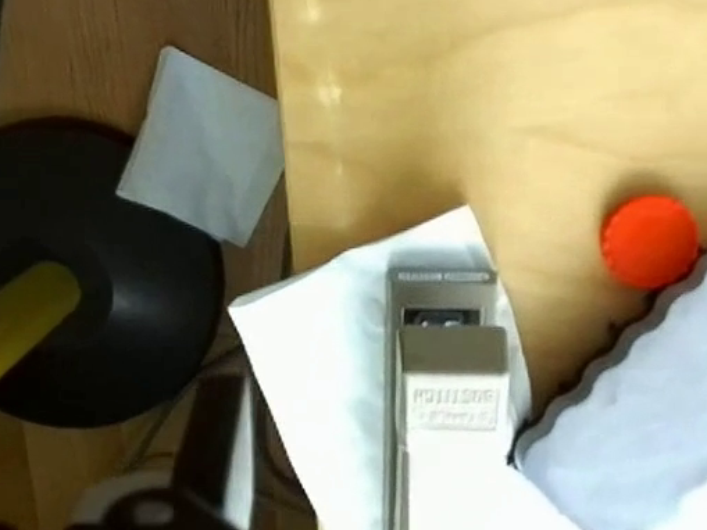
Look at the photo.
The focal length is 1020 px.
Out of the point at (246, 275) and the point at (486, 372), the one further from the camera is the point at (246, 275).
The depth offset of the point at (568, 361) relative to the stapler at (453, 376) is 6.1 cm.
Measured from the camera, the closer of the point at (466, 78) and the point at (32, 247) is the point at (466, 78).
